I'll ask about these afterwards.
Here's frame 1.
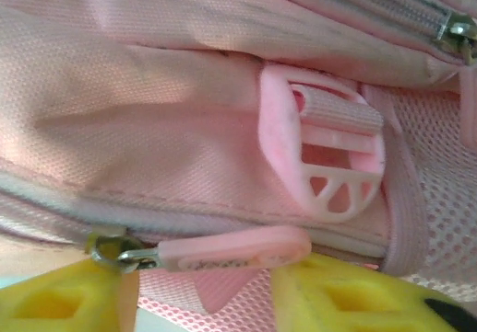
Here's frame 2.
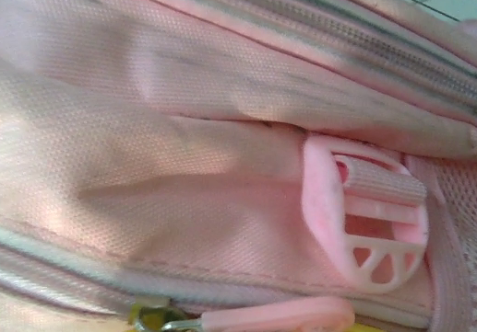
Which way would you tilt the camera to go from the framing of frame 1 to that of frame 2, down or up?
Up
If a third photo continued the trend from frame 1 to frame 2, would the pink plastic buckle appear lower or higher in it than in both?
Lower
